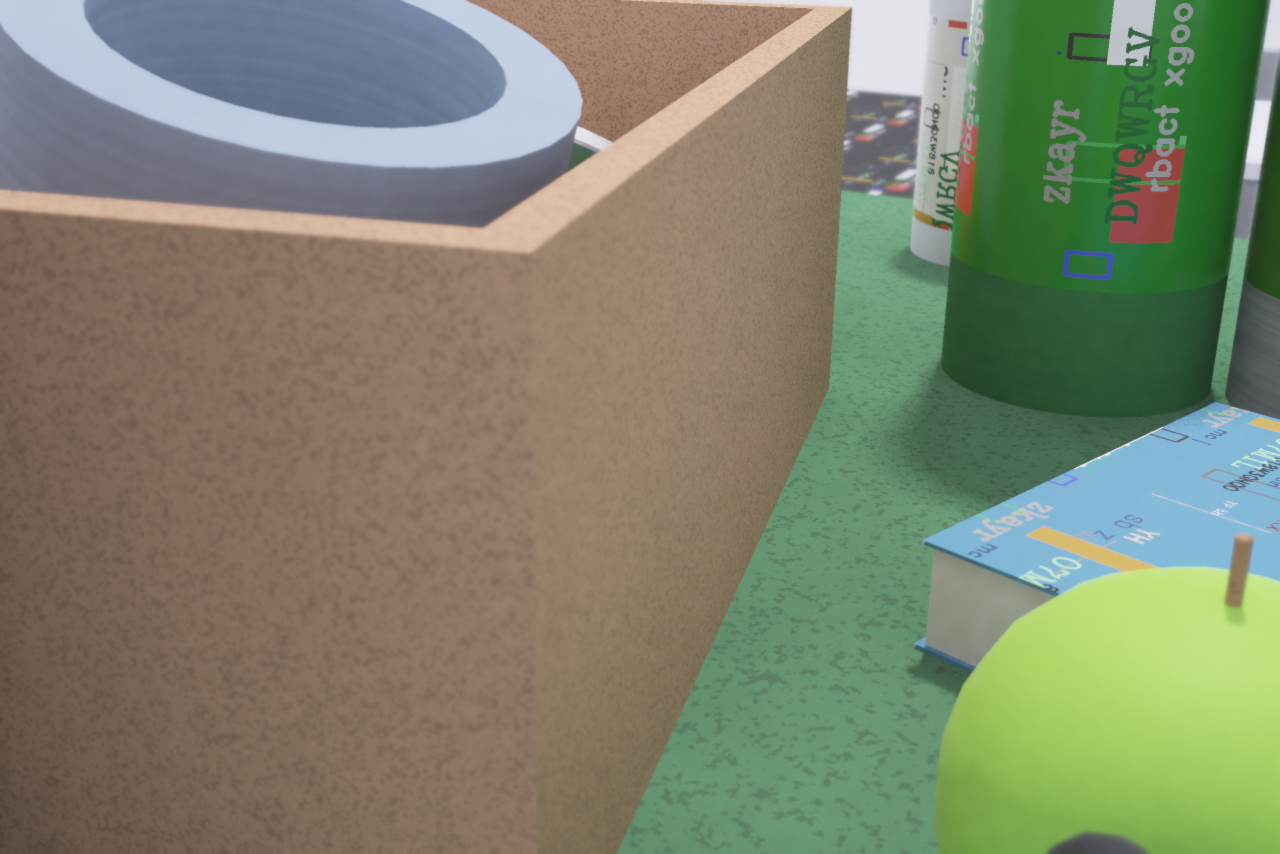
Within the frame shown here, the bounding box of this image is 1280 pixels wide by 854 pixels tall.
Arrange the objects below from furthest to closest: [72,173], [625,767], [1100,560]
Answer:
[1100,560], [625,767], [72,173]

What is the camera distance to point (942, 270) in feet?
2.114

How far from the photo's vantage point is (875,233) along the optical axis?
27.61 inches

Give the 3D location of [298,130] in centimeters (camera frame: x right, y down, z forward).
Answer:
(-5.5, -4.8, 25.1)

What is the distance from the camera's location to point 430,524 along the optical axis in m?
0.211

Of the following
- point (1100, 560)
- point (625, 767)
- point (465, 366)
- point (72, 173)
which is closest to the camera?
point (465, 366)

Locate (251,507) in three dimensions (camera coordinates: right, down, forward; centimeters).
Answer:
(-5.4, 1.1, 21.7)

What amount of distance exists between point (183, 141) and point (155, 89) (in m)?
0.015

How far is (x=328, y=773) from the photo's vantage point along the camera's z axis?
9.05 inches

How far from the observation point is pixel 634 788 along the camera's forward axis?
0.933 feet

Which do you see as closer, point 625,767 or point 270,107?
point 625,767

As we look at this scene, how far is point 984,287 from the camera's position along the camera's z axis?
0.493 m

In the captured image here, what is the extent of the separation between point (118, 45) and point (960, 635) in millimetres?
210

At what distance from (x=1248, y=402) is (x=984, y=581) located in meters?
0.198

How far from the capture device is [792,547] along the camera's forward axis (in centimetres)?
39.5

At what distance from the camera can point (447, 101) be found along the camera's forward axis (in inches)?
12.61

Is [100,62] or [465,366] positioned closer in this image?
[465,366]

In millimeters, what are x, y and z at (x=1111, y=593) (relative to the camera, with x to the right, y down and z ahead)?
(68, 24, 224)

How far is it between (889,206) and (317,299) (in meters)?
0.579

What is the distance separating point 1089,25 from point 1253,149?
56.15 inches

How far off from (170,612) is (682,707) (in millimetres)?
125

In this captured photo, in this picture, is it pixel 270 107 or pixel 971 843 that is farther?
pixel 270 107

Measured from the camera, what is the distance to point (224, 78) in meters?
0.324
